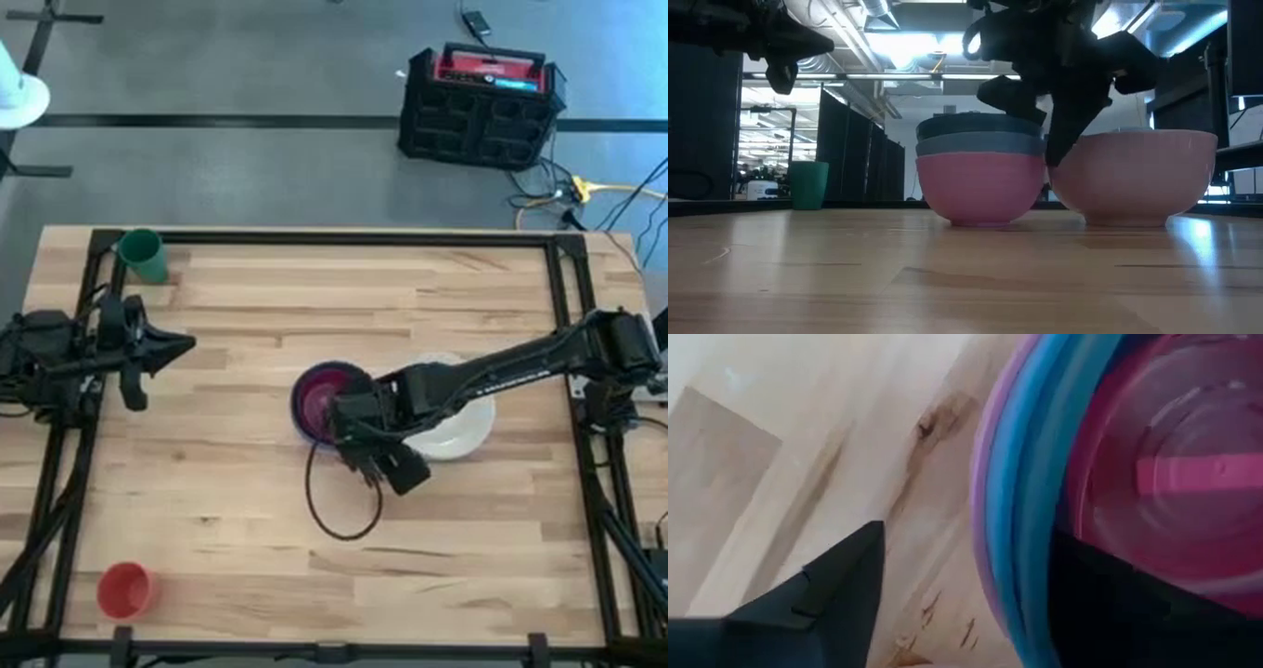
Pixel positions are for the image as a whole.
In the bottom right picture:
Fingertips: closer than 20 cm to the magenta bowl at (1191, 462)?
Yes

